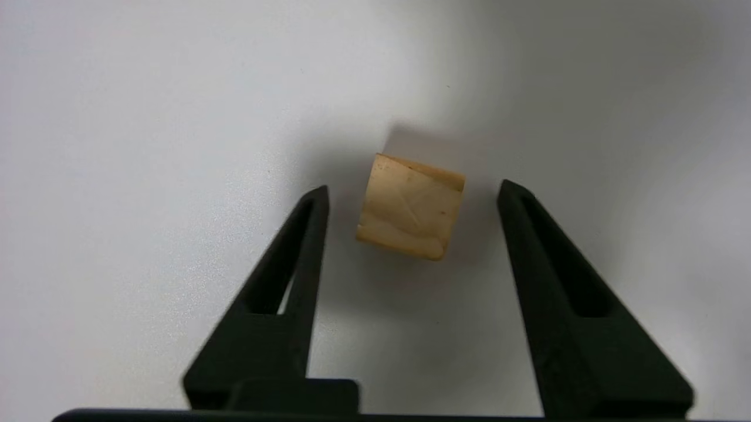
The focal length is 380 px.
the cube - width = 1.0 inches
